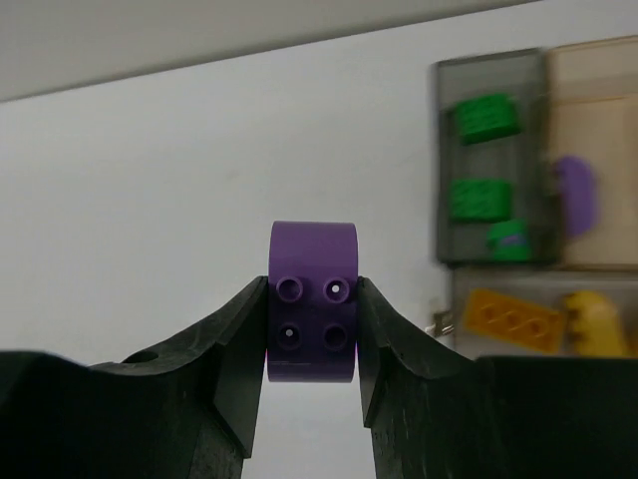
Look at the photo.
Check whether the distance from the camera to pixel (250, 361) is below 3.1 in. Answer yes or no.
no
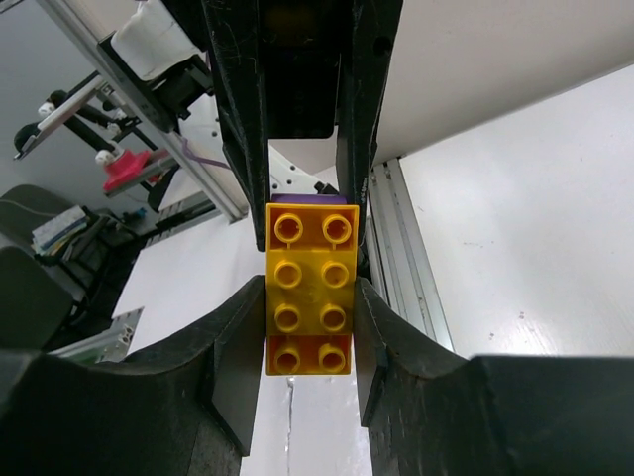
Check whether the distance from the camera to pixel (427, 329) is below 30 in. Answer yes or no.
yes
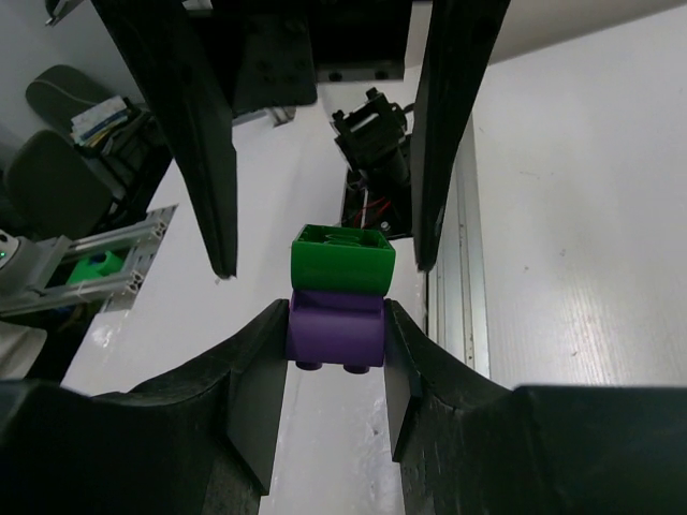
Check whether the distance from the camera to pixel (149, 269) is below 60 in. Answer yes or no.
yes
